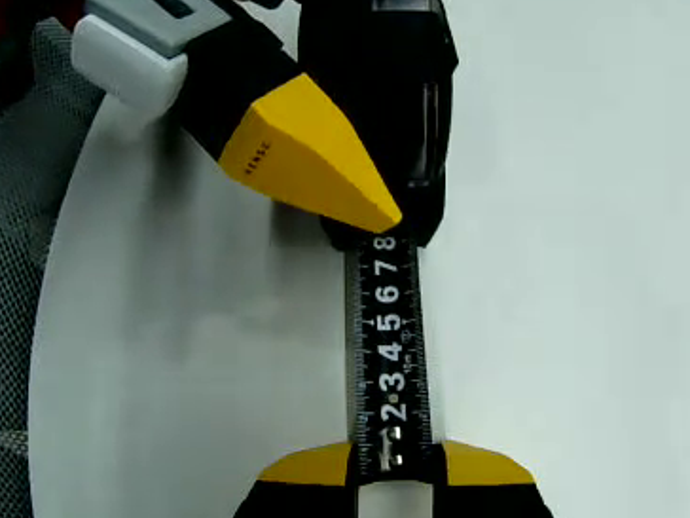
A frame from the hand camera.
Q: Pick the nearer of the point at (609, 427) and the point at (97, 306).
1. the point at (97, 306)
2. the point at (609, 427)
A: 2
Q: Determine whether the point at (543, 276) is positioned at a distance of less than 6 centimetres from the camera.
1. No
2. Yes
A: 1
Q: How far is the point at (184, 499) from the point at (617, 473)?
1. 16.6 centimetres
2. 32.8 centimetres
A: 1
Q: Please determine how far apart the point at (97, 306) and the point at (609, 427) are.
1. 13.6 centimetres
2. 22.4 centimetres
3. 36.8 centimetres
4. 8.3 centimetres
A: 2
